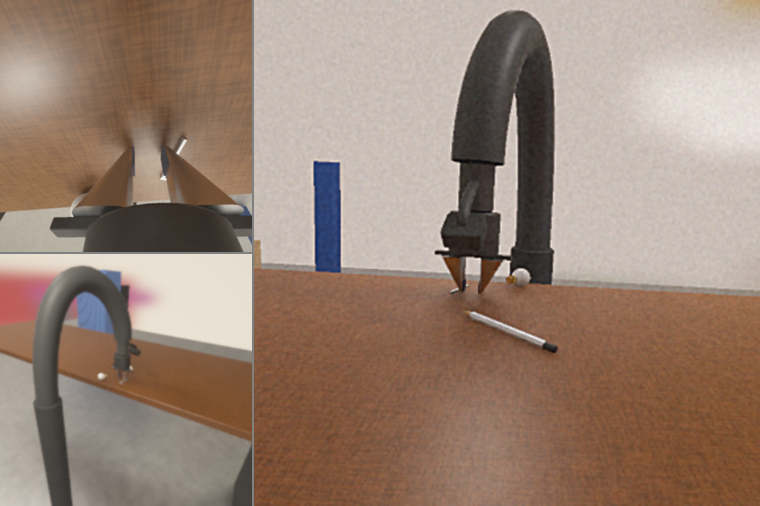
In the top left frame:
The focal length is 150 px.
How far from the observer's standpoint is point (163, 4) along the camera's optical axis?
0.226 ft

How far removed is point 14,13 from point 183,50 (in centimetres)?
8.3

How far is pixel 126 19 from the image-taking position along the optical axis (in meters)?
0.073

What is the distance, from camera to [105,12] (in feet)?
0.235

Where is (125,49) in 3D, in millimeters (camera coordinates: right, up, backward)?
(0, 40, -81)

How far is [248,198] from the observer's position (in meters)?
1.893

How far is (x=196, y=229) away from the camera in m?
0.050

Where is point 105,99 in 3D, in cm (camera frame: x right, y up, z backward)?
(-1.3, 1.7, -9.8)

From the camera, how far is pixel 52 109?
10.4 centimetres

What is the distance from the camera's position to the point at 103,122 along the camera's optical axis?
0.357 feet

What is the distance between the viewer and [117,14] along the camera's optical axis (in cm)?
7.2

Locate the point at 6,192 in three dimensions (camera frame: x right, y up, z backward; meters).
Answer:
(-0.126, -0.071, -0.168)

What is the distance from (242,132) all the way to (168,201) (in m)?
2.151

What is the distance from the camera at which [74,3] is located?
7.0 cm
